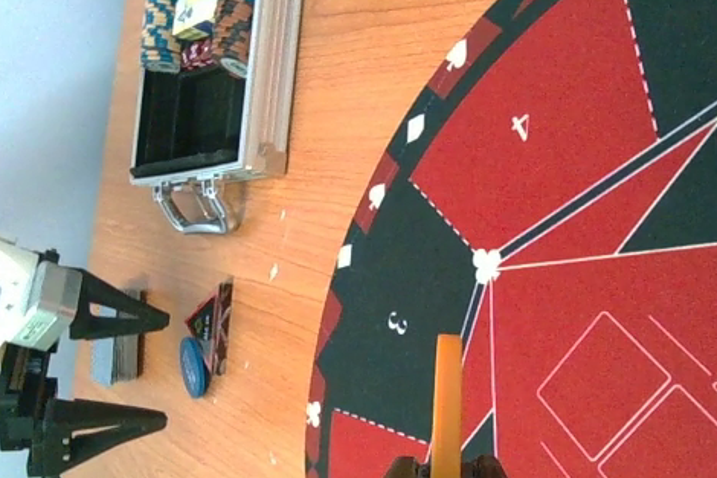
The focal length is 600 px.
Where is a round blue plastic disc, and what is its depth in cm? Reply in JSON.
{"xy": [194, 370], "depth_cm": 44.9}
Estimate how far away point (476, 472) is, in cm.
8.4
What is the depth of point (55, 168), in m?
0.713
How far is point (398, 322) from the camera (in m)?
0.304
